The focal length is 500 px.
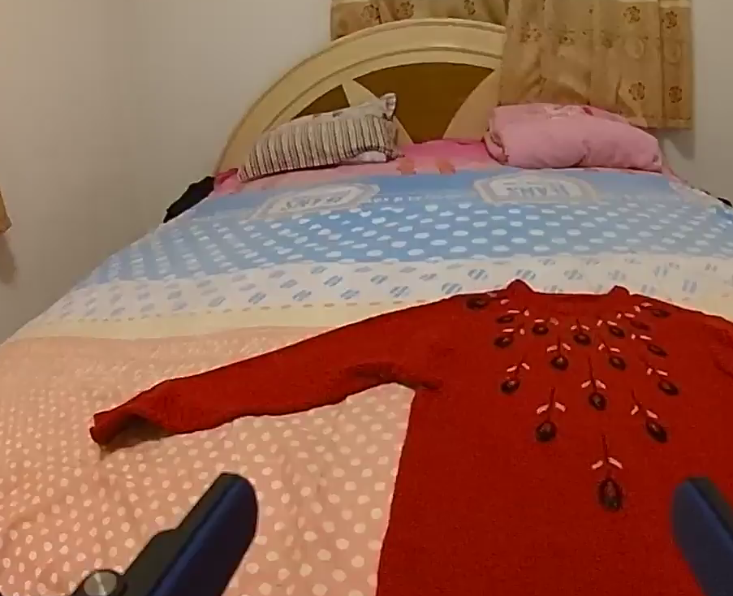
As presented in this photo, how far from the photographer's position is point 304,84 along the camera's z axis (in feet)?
6.51

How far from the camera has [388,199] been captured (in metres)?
1.24

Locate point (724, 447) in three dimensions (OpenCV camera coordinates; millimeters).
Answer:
(300, 125, 329)

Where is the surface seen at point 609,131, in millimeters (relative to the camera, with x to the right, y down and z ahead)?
(766, -564, 1425)

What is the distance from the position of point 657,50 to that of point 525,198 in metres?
1.20

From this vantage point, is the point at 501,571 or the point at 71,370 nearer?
the point at 501,571

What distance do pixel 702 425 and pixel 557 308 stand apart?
0.28 metres

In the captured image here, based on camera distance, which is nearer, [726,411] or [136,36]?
[726,411]

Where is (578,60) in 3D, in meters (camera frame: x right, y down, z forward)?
(0.794, -0.969, 1.695)

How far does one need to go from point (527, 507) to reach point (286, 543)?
18.3 centimetres

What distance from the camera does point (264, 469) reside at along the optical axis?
1.374ft

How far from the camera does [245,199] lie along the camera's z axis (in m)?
1.49

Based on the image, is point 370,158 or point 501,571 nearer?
point 501,571

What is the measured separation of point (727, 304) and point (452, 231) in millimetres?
533

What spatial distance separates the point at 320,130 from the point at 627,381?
1.60 m

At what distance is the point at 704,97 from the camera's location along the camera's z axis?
1.68 metres

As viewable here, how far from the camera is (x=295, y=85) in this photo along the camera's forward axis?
1995mm

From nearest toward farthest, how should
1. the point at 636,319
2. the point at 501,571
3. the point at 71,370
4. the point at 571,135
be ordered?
the point at 501,571
the point at 636,319
the point at 71,370
the point at 571,135

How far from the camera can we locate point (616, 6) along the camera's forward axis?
5.159 feet

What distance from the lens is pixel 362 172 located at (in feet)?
5.34

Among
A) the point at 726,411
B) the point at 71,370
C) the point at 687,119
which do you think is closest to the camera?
the point at 726,411

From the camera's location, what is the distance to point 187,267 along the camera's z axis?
96.7 cm

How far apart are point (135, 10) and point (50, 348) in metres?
2.07
